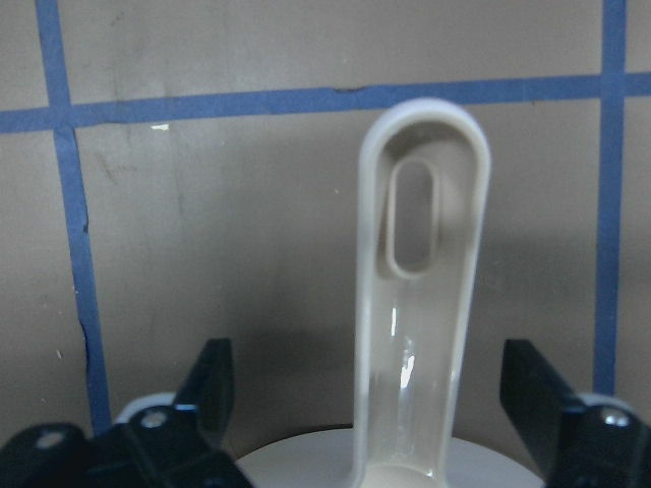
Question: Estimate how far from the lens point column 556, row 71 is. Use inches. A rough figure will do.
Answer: 8 in

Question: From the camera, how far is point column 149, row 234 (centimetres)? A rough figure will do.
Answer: 22 cm

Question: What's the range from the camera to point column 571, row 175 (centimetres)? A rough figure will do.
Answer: 21 cm

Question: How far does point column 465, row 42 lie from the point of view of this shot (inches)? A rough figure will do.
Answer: 8 in

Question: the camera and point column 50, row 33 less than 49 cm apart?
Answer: yes

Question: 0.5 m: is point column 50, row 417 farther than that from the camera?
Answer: no

